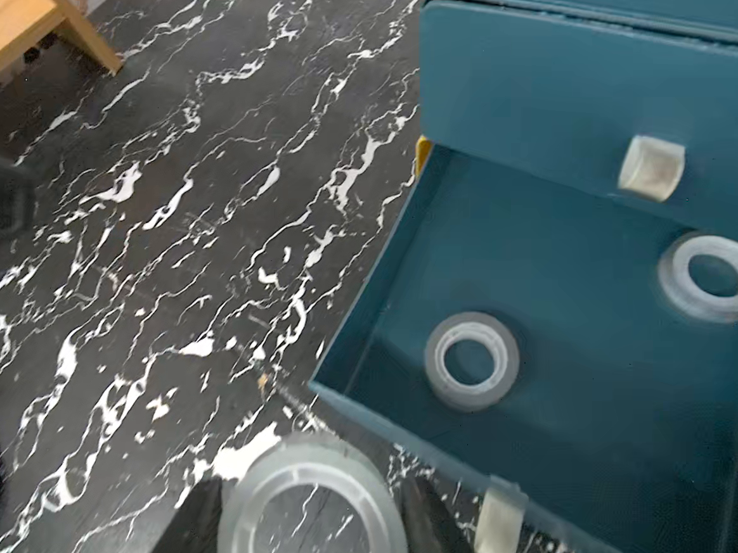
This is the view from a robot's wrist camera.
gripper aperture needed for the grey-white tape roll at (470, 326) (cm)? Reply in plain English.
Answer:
In reality, the grey-white tape roll at (470, 326) is 5.0 cm wide.
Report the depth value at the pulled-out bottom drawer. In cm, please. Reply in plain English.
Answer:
The camera's distance to the pulled-out bottom drawer comes out to 20.4 cm.
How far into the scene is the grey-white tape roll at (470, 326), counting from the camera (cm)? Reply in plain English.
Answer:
The grey-white tape roll at (470, 326) is at a depth of 24.0 cm.
